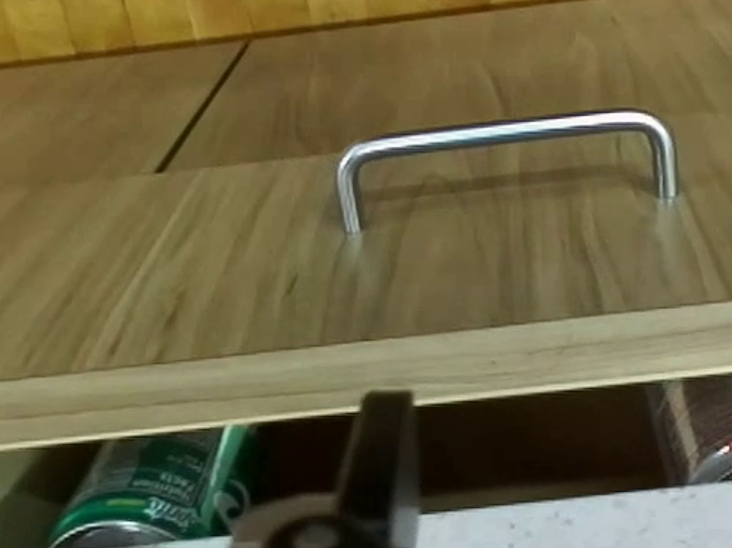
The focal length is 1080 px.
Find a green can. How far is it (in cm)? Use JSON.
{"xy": [162, 491], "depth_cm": 32.4}
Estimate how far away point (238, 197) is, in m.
0.37
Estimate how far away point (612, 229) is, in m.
0.32
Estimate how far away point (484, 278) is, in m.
0.30
